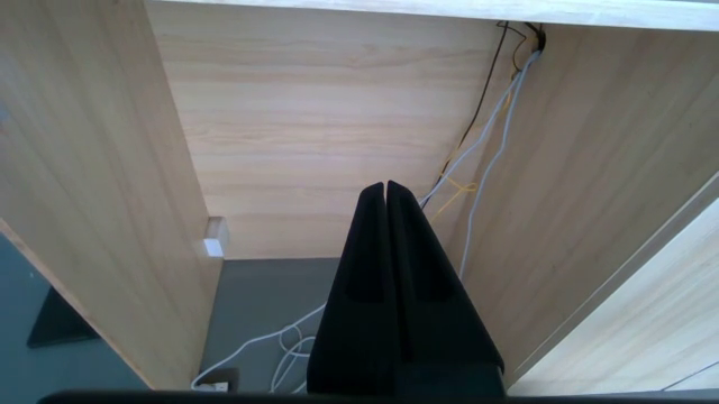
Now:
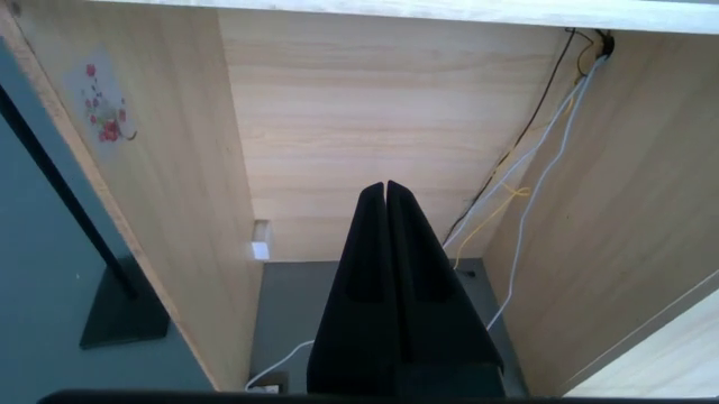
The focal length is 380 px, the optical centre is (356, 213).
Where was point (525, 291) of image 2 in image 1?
[477, 287]
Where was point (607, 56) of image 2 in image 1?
[540, 52]
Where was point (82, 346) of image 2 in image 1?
[30, 345]
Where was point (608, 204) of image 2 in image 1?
[542, 198]
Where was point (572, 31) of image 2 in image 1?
[504, 27]
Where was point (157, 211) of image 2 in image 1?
[48, 203]
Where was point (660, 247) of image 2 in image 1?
[582, 240]
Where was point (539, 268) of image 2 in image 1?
[488, 264]
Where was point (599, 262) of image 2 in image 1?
[535, 256]
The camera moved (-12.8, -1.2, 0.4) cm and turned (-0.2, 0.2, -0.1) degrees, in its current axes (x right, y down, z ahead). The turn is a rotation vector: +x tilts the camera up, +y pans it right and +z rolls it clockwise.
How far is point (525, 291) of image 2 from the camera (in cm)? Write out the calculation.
Match in image 1: (477, 287)
Lens distortion: small
Without the rotation = (477, 287) rotated by (0.2, -0.2, 0.1) degrees = (475, 286)
Parallax in x = 475 - 525 = -50 px
Pixels from centre = 475 - 356 = 119 px
Depth = (focal length × move right - pixels from centre × move ahead) / parallax = (380 × (-12.8) - 119 × 0.4) / (-50) = (-4864 - 47.6) / (-50) = -4911.6 / (-50) = 98.2 cm
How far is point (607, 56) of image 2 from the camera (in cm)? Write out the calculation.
Match in image 1: (540, 52)
Lens distortion: small
Without the rotation = (540, 52) rotated by (0.2, -0.2, 0.1) degrees = (539, 51)
Parallax in x = 539 - 607 = -68 px
Pixels from centre = 539 - 356 = 183 px
Depth = (focal length × move right - pixels from centre × move ahead) / parallax = (380 × (-12.8) - 183 × 0.4) / (-68) = (-4864 - 73.2) / (-68) = -4937.2 / (-68) = 72.6 cm
